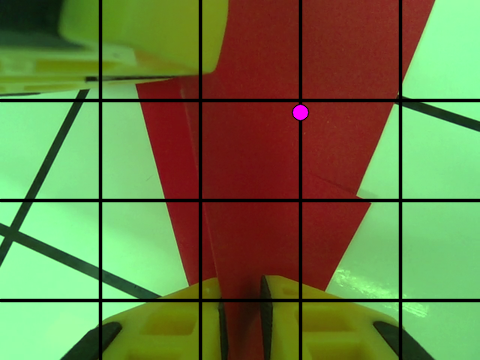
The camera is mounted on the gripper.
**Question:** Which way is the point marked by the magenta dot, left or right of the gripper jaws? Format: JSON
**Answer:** {"result": "right"}

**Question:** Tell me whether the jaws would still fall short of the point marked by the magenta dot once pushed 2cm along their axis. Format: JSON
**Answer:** {"result": true}

